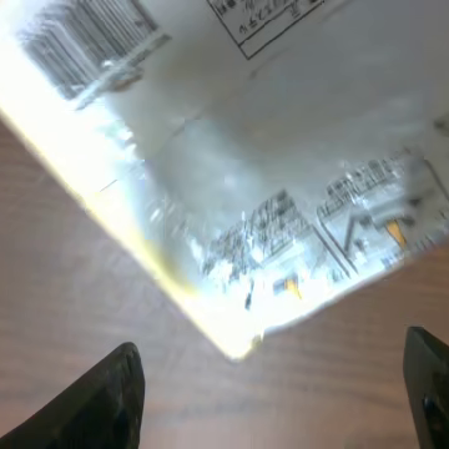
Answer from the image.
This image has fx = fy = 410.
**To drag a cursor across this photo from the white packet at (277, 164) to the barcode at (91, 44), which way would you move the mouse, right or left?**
left

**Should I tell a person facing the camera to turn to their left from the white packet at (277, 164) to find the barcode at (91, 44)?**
no

